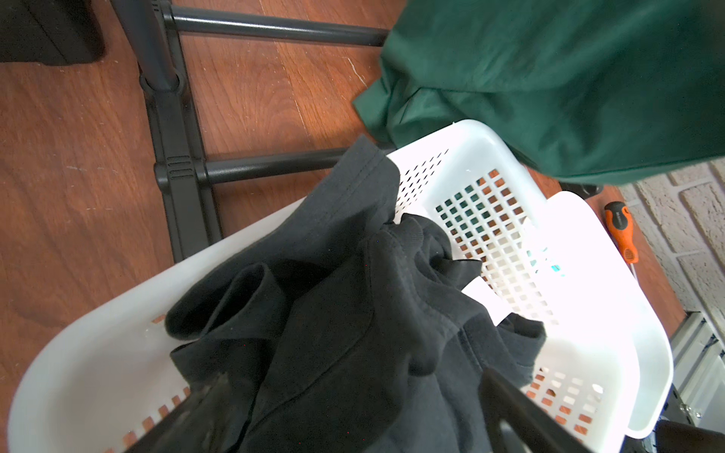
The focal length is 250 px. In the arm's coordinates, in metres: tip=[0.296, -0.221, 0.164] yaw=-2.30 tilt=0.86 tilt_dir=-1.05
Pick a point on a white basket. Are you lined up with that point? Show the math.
White basket: pixel (102, 382)
Spot straight below the gripper: (334, 366)
Gap right in the picture ≈ -0.102 m
Gap up in the picture ≈ -0.005 m
Picture right, in the arm's axes = (cos(yaw), sin(yaw)) = (cos(-2.30), sin(-2.30)) = (-0.666, -0.746)
Picture up, in the arm's axes = (-sin(yaw), cos(yaw)) = (0.746, -0.666)
Move = gap right × picture right + gap up × picture up = -0.102 × (-0.666, -0.746) + (-0.005) × (0.746, -0.666) = (0.064, 0.079) m
Target = tip + move = (0.296, -0.221) + (0.064, 0.079) = (0.360, -0.142) m
Length of the move = √(0.064² + 0.079²) = 0.102 m
Lined up (within 0.02 m)? 0.102 ≥ 0.02, so no
